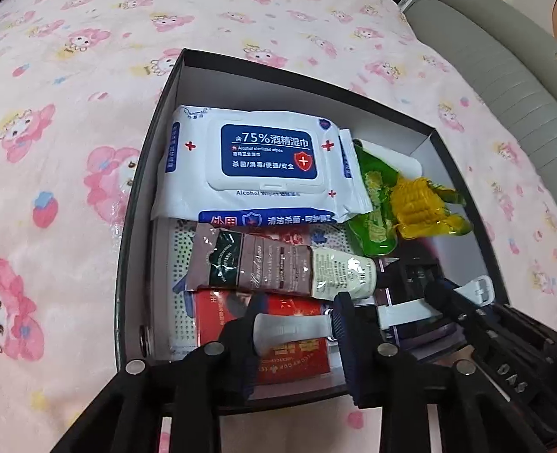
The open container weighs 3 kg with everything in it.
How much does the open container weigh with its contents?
It weighs 3 kg with its contents.
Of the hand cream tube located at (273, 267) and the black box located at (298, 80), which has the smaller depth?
hand cream tube
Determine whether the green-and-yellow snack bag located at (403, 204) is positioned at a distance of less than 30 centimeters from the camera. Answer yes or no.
Yes.
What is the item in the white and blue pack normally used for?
It is used for cleaning and disinfecting skin or surfaces.
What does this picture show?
A robot gripper reaches into an open container of assorted small items that sits on patterned fabric.
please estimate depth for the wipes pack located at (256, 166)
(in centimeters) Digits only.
18.9
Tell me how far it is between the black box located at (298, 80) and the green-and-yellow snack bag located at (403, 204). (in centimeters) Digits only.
14.8
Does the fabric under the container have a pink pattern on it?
Yes, the fabric has a pink pattern on it.
